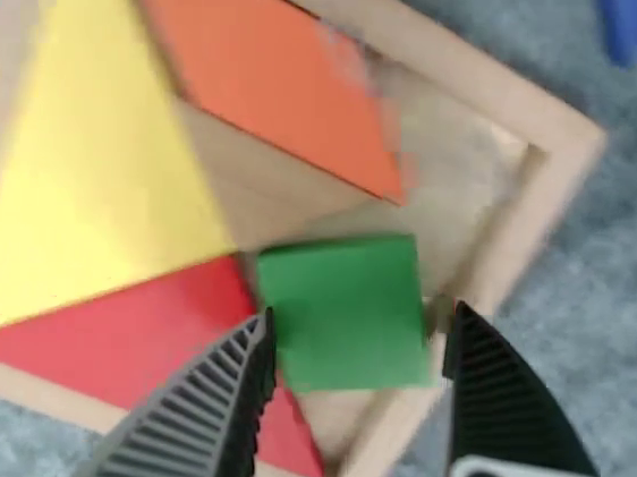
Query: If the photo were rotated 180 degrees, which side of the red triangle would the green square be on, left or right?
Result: Left.
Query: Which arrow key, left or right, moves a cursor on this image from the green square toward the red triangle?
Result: Left.
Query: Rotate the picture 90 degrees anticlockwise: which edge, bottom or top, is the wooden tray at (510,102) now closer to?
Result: Top.
